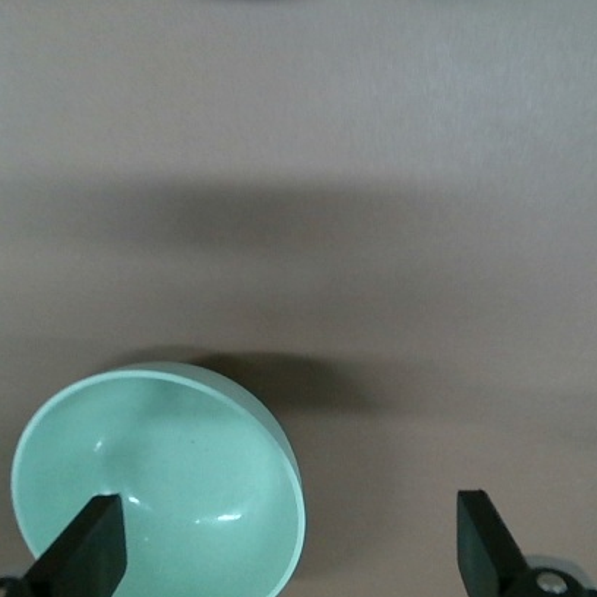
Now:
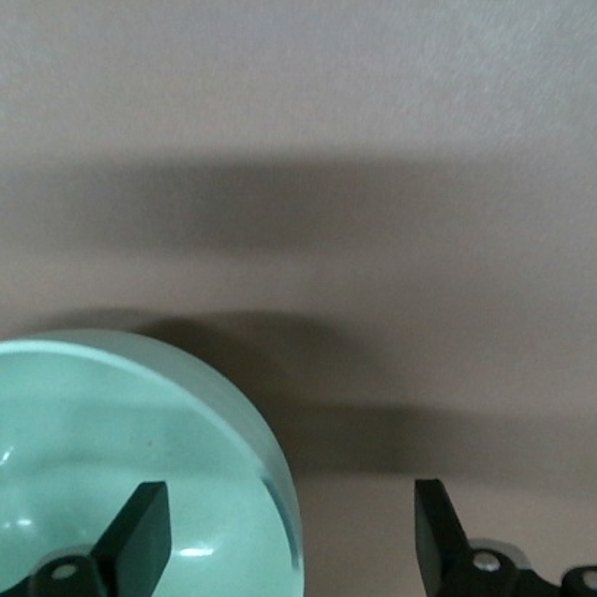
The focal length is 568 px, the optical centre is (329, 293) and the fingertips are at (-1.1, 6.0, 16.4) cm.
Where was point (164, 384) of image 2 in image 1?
[210, 392]
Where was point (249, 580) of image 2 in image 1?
[259, 541]
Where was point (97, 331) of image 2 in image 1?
[163, 362]
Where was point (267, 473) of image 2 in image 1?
[280, 462]
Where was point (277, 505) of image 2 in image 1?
[286, 487]
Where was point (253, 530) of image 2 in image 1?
[265, 505]
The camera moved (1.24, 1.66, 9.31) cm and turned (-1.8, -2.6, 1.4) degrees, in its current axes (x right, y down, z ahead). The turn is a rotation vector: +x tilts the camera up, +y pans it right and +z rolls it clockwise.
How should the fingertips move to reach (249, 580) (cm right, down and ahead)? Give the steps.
Same point in image 1: (259, 541)
Lens distortion: small
With the camera's turn undone = (259, 541) rotated by (1.8, 2.6, -1.4) degrees = (292, 520)
Disparity in y = 520 − 580 = -60 px
Pixels from centre = 520 − 293 = 227 px
Depth = (focal length × move down − pixels from centre × move ahead) / disparity = (568 × 1.66 − 227 × 9.31) / (-60) = (942.88 − 2113.37) / (-60) = -1170.49 / (-60) = 19.5 cm
Right of the camera = (x − centre x) × depth / focal length = (249 − 329) × 19.5 / 568 = -2.7 cm
Down from the camera = (y − centre y) × depth / focal length = (580 − 293) × 19.5 / 568 = 9.9 cm
Offset = (right, down, depth) − fingertips = (-2.7, 9.9, 19.5) − (-1.1, 6.0, 16.4) = (-1.6, 3.9, 3.1) cm
Would closing now pinch that exact spot? no
